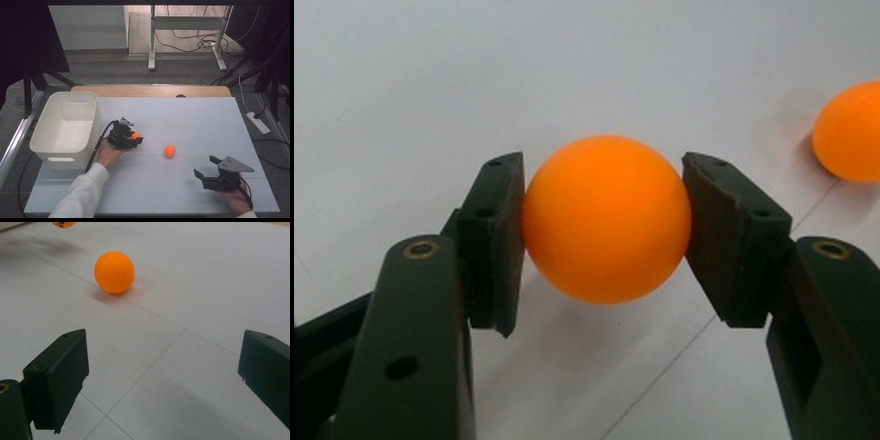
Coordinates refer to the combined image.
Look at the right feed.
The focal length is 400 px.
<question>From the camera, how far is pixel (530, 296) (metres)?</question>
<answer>~0.135 metres</answer>
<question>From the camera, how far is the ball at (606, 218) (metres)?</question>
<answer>~0.085 metres</answer>
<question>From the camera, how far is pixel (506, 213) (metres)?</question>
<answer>~0.085 metres</answer>
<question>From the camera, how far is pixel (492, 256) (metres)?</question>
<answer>~0.080 metres</answer>
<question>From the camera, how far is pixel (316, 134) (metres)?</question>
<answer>~0.144 metres</answer>
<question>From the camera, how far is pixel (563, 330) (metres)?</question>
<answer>~0.132 metres</answer>
